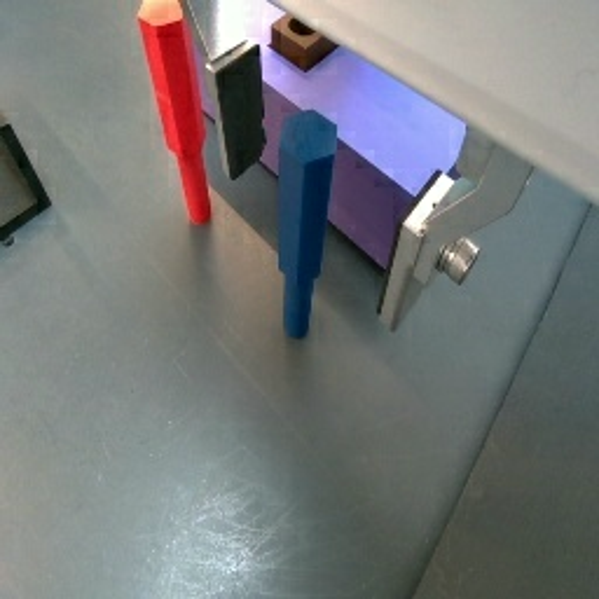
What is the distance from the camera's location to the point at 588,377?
0.554ft

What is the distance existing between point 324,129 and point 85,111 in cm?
24.5

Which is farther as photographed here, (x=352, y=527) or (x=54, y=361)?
(x=54, y=361)

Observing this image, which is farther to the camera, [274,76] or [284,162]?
[274,76]

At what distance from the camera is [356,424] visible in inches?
7.44

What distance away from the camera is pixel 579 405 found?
0.534 feet

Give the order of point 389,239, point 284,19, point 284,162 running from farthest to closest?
point 284,19
point 389,239
point 284,162

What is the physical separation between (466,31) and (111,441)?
190 millimetres

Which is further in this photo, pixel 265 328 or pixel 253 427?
pixel 265 328

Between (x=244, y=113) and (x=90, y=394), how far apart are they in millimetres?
134

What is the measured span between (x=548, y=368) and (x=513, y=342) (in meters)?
0.029

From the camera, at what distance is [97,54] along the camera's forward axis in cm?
32.1

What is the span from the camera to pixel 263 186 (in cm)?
25.9

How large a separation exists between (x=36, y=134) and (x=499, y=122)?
32.0 cm

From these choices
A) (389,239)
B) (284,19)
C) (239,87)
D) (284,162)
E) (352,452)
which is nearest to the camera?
(284,162)

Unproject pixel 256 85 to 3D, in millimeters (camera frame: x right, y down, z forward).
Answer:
(-16, -69, 157)

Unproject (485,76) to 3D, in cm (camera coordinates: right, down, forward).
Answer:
(3.3, -2.9, 6.2)

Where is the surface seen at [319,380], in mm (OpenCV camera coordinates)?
(14, 33, 198)

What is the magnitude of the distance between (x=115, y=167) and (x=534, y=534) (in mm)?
288

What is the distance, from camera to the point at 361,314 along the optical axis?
0.217 meters

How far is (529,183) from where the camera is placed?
0.272m

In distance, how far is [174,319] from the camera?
8.31 inches

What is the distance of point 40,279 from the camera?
0.719 ft
